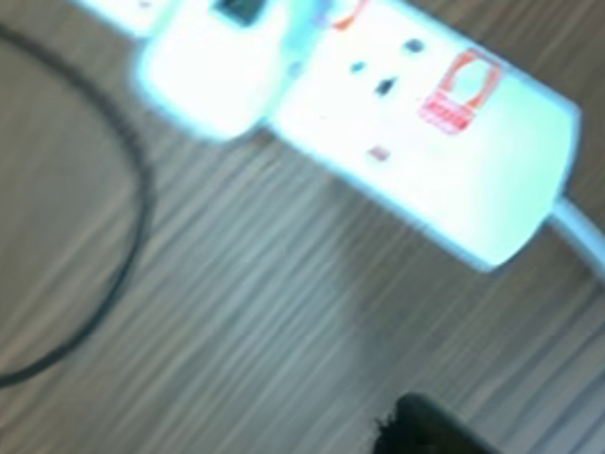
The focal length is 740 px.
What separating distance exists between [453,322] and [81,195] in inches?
6.40

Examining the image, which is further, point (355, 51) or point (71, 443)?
point (71, 443)

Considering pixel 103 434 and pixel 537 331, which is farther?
pixel 103 434

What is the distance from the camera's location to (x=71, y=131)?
12.29 inches

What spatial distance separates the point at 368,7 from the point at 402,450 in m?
0.210

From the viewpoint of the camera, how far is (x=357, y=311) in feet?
1.008

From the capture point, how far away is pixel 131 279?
315mm

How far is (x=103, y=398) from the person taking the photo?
321 mm

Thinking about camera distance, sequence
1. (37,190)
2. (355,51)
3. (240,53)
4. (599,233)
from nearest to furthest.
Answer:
(240,53)
(355,51)
(599,233)
(37,190)

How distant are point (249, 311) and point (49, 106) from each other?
12.5 centimetres

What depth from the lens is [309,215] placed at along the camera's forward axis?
12.04 inches

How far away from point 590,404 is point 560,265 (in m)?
0.053

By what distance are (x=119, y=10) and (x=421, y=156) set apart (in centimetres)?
12.9

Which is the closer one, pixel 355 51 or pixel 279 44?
pixel 279 44

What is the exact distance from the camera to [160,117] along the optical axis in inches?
12.13

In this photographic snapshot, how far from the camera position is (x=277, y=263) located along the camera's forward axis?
0.309 metres

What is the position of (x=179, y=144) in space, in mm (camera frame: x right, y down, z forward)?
(-53, -35, 308)

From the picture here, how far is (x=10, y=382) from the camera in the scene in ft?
1.066

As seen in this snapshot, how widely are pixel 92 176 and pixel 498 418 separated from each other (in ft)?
0.627

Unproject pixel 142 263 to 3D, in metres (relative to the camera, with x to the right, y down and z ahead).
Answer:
(-0.069, 0.016, 0.314)

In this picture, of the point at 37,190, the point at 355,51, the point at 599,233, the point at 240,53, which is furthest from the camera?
the point at 37,190

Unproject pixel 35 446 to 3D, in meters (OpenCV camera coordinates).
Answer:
(-0.120, 0.098, 0.326)

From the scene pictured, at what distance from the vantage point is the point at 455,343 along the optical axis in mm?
305
